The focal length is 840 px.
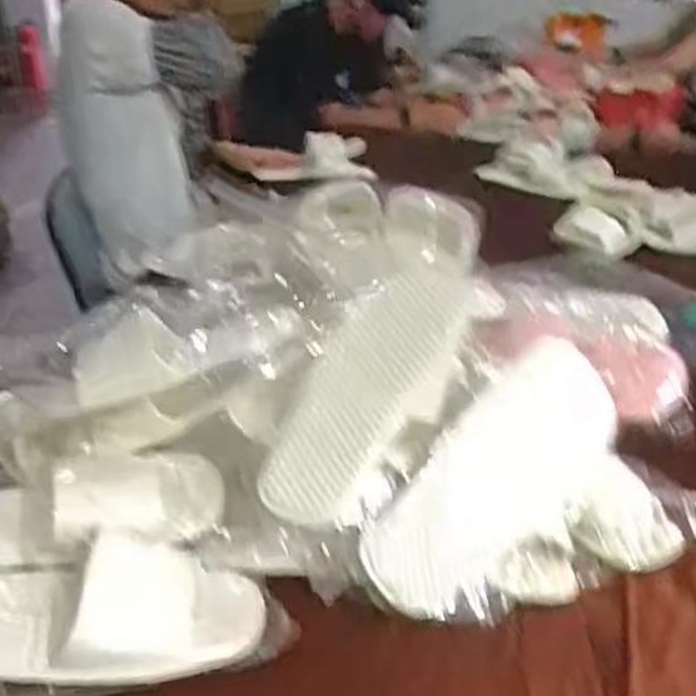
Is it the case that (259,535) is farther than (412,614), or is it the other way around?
(259,535)

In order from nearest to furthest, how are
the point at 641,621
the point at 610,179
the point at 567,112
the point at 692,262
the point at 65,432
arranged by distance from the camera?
the point at 641,621 → the point at 65,432 → the point at 692,262 → the point at 610,179 → the point at 567,112

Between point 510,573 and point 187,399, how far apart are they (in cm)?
30.6

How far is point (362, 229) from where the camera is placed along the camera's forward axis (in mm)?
926

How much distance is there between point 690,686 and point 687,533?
169 millimetres

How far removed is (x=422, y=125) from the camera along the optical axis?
2485 mm

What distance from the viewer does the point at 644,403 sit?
2.841 ft

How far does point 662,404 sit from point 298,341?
16.03 inches

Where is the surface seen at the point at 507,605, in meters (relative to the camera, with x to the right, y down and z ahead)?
(0.124, 0.200, 0.644)

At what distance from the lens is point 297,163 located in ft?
5.978

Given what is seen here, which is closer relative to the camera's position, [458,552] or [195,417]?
[458,552]

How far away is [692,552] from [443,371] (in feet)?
0.921

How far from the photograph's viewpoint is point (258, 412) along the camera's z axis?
28.24 inches

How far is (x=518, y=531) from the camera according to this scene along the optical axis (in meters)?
0.679

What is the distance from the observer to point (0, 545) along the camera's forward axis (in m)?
0.678

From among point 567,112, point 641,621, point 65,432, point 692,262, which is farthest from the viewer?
point 567,112

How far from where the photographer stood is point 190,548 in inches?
26.85

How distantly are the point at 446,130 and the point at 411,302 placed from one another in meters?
1.826

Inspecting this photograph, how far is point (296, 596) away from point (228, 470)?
0.120m

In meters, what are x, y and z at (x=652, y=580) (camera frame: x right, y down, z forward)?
(0.260, 0.198, 0.703)

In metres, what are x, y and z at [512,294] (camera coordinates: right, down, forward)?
(0.201, -0.064, 1.028)

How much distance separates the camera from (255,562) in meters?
0.694

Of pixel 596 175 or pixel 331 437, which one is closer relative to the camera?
pixel 331 437
